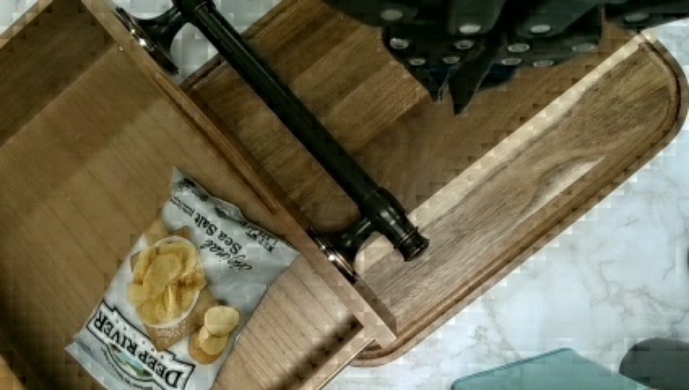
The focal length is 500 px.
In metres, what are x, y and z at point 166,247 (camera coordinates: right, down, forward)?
(-0.142, 0.045, 0.385)

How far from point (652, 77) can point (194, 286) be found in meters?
0.412

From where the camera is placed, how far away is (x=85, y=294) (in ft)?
1.412

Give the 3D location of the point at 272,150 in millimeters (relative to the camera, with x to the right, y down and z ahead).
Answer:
(-71, -35, 447)

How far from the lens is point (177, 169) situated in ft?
1.373

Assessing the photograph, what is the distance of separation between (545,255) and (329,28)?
0.278 metres

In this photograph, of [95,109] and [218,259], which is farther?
[95,109]

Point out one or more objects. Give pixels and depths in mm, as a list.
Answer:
- chip bag (171,285): 372 mm

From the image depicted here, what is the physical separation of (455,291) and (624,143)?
19.0 cm

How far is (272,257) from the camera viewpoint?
38.6cm

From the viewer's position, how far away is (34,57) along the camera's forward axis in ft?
1.342

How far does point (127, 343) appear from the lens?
0.386 m

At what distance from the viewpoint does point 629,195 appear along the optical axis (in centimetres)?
43.3

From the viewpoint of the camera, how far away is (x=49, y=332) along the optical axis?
16.89 inches

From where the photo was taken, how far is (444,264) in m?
0.427

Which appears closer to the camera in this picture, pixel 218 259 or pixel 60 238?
pixel 218 259

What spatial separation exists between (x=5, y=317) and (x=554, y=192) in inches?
19.07
